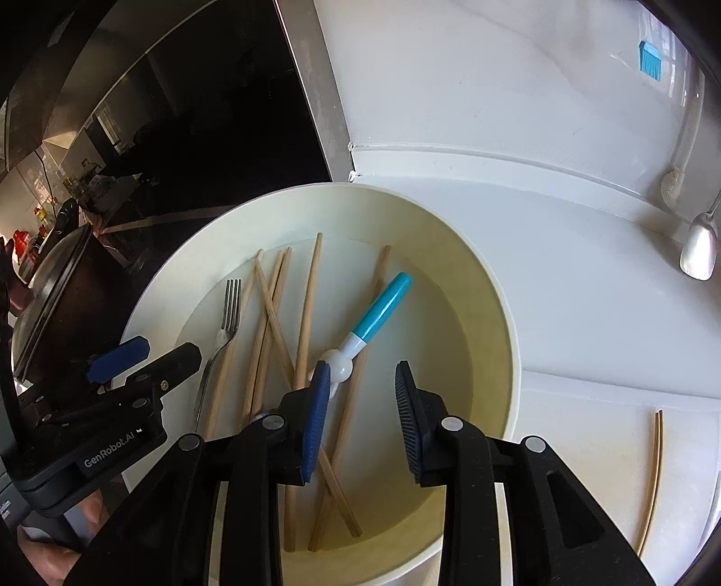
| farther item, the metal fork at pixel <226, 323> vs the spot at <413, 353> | the metal fork at pixel <226, 323> |
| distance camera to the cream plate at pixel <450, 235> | 166 millimeters |
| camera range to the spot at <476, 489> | 50 millimeters |
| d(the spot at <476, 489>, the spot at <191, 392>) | 229 millimeters |
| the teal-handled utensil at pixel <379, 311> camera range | 182 millimeters |
